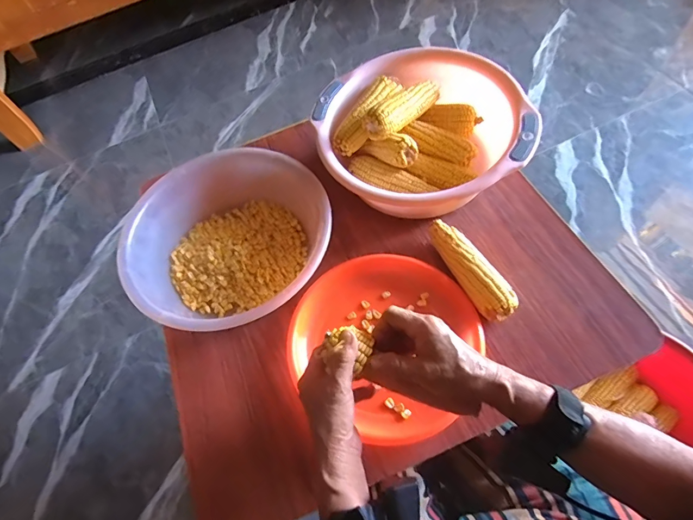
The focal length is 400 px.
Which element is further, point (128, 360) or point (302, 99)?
point (302, 99)

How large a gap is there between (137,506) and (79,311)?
1.736 feet

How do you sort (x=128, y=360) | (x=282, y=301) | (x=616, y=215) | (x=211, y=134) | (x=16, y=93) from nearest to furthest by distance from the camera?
(x=282, y=301) < (x=128, y=360) < (x=616, y=215) < (x=211, y=134) < (x=16, y=93)

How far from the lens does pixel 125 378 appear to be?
0.992 meters

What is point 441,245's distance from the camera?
54.6cm

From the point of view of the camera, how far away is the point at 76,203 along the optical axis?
4.231 feet

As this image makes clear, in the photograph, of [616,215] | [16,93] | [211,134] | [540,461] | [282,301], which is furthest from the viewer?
[16,93]

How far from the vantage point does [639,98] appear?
1541 mm

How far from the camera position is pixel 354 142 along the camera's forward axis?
0.579 m

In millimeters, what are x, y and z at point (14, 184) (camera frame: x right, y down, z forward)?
(-1153, -261, 1352)

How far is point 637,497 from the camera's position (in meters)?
0.350

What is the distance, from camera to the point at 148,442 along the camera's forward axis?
943mm

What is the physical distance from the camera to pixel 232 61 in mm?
1632

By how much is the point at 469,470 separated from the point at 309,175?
1.424 ft

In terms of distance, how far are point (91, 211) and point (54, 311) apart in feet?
1.174

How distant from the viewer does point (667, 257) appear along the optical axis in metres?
1.111

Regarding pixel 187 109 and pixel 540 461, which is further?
pixel 187 109

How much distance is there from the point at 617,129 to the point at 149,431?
5.669 feet

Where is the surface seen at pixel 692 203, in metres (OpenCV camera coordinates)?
(1.045, -0.170, 1.228)

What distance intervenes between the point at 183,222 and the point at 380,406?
401mm

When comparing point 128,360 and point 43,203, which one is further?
point 43,203

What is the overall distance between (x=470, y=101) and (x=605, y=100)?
1.222 metres

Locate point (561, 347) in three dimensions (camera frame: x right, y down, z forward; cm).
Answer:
(26.4, 10.7, 49.6)
